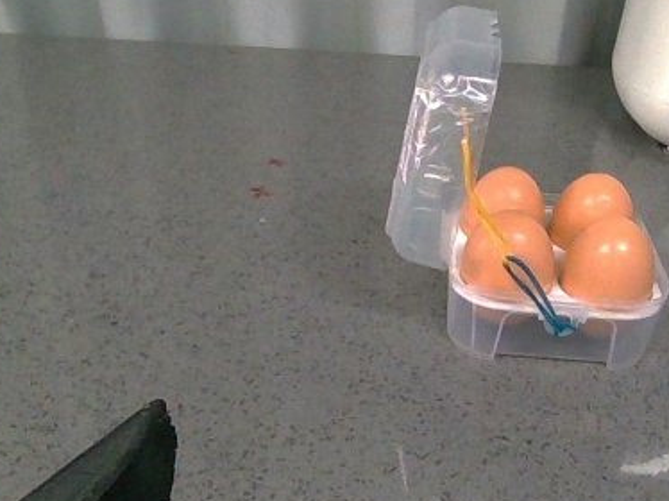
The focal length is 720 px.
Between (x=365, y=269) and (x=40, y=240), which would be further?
(x=40, y=240)

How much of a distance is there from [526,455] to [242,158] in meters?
0.32

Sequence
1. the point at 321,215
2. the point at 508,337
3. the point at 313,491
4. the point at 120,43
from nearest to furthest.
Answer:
the point at 313,491
the point at 508,337
the point at 321,215
the point at 120,43

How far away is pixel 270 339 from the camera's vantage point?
1.094ft

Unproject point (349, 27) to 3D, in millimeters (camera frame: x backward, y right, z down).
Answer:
(-740, 16, -227)

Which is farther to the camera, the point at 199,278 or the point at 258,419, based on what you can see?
the point at 199,278

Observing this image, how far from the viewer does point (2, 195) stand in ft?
1.51

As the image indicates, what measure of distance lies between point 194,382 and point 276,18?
1.724 feet

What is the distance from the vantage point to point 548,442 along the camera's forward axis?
0.902 ft

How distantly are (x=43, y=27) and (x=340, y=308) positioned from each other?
58.4 centimetres

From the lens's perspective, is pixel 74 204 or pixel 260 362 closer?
pixel 260 362

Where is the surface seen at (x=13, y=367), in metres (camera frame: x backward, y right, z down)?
(-0.318, -0.138, 0.051)

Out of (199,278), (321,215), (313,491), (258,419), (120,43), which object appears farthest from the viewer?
(120,43)

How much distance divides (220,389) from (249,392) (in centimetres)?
1.3

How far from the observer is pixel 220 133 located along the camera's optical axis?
0.55 m

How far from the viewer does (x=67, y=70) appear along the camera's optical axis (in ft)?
2.26

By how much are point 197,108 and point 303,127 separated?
99 millimetres

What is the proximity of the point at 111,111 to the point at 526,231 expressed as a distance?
40.1 cm

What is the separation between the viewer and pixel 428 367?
1.031ft

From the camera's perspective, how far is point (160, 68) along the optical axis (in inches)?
27.66

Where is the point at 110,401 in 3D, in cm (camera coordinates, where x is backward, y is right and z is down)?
(-29.8, -9.1, 6.2)

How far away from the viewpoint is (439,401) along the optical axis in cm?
29.6

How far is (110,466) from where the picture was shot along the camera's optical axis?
8.5 cm
